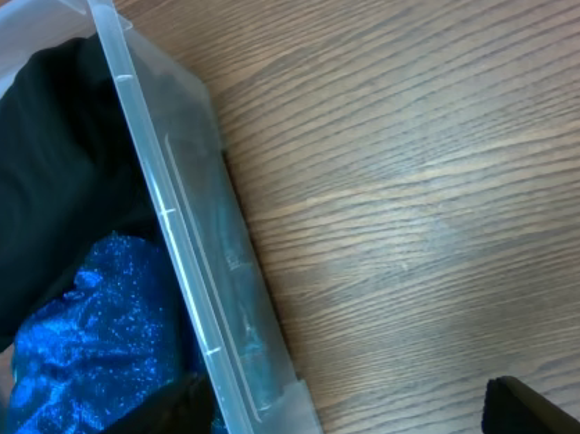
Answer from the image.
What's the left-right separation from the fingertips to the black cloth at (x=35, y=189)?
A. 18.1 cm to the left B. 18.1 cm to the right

A

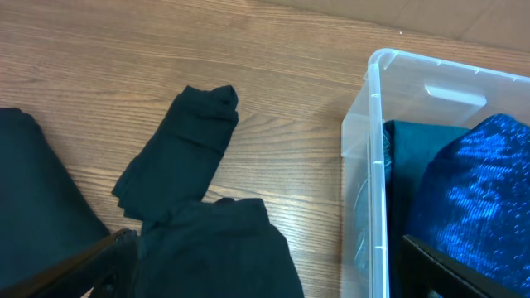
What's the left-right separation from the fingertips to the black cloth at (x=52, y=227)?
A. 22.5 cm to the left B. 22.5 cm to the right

A

